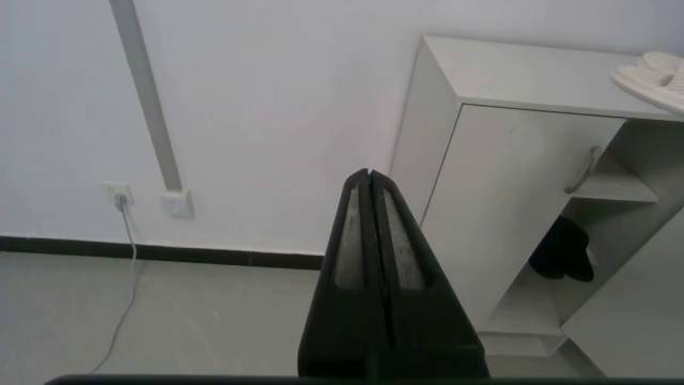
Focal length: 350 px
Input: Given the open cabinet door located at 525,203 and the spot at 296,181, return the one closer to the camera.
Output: The open cabinet door located at 525,203
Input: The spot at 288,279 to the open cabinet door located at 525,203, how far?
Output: Approximately 34.0 inches
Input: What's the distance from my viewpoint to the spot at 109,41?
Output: Approximately 31.0 inches
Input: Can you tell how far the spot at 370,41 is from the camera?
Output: Approximately 31.3 inches
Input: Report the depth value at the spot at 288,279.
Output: Approximately 50.4 inches
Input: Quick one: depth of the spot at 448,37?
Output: Approximately 30.8 inches
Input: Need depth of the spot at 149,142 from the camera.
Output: Approximately 37.7 inches
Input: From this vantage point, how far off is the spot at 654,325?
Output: Approximately 32.5 inches
